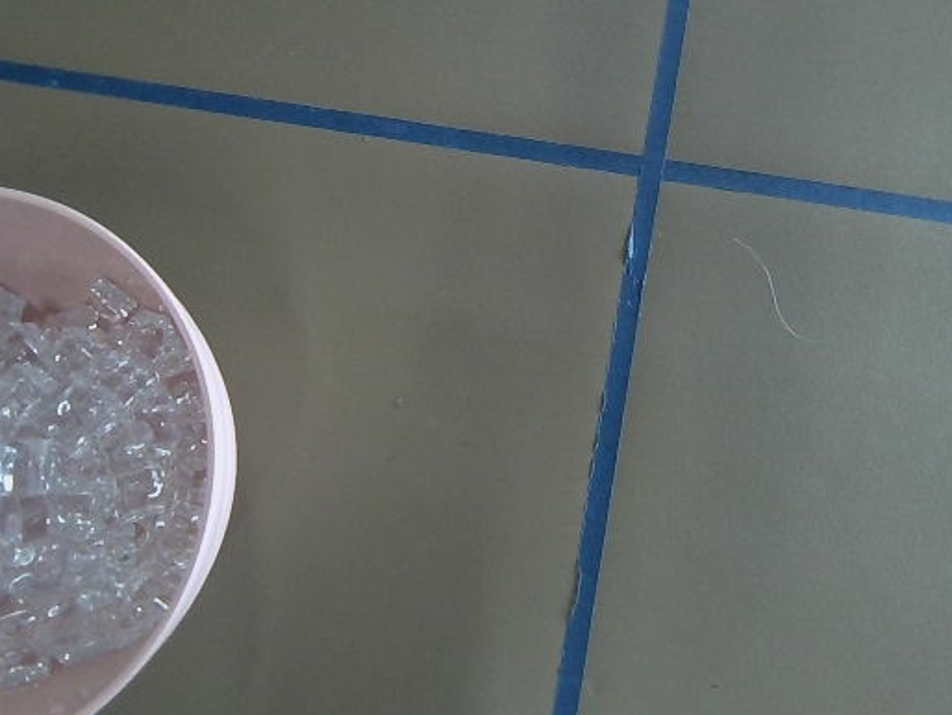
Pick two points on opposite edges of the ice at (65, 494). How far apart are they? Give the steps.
Real span ≈ 14.3 cm
Edges: (65, 310), (65, 664)
Apparent span = 664 - 310 = 354 px
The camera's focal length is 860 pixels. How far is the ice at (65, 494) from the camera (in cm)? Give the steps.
Depth = focal length · real span / apparent span = 860 · 14.3 / 354 = 34.7 cm
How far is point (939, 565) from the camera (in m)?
0.367
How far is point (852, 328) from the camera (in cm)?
38.3
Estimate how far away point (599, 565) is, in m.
0.372
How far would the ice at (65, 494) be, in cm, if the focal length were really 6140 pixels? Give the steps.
Depth = focal length · real span / apparent span = 6140 · 14.3 / 354 = 248.0 cm
